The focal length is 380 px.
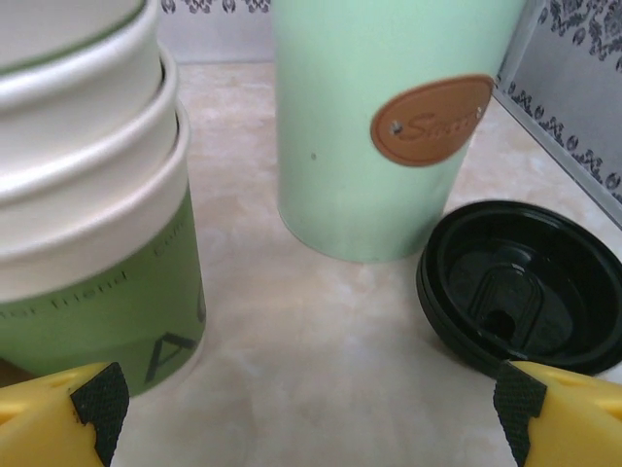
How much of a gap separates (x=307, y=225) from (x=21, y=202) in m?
0.151

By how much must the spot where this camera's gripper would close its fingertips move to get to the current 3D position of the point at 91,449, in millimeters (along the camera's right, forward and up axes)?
(-47, -13, -10)

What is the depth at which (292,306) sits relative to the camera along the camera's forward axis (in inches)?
7.67

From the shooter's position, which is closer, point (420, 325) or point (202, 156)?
point (420, 325)

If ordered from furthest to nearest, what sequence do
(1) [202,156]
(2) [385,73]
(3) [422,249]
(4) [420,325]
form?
(1) [202,156] > (3) [422,249] > (4) [420,325] > (2) [385,73]

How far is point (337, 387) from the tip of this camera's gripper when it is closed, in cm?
8.1

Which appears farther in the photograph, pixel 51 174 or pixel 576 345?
pixel 576 345

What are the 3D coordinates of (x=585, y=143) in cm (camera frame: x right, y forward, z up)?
(26.1, 35.9, 8.9)

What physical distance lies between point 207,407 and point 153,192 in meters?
0.106

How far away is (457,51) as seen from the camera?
135 millimetres

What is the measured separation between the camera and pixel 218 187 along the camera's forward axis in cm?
25.5

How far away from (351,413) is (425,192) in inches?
4.17

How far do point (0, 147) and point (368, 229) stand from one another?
0.157 m

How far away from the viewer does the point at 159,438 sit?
151mm

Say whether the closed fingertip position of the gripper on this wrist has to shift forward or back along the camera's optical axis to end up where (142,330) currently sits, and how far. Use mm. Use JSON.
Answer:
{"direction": "forward", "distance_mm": 28}

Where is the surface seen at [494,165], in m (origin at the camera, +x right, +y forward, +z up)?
(0.138, 0.286, 0.054)

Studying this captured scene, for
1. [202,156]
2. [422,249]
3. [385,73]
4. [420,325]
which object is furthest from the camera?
[202,156]

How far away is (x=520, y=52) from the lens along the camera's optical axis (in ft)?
1.422

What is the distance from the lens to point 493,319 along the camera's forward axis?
6.71 inches

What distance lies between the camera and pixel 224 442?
151 millimetres

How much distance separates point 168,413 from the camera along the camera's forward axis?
157 millimetres

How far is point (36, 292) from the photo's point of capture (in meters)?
0.088

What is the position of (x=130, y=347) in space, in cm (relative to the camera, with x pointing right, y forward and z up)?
(-5.9, 12.4, -3.6)

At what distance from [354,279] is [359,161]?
0.069 metres

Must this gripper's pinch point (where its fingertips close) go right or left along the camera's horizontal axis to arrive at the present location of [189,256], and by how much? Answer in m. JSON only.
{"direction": "left", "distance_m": 0.041}

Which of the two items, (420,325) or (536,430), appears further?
(420,325)

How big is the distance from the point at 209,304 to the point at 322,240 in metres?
0.069
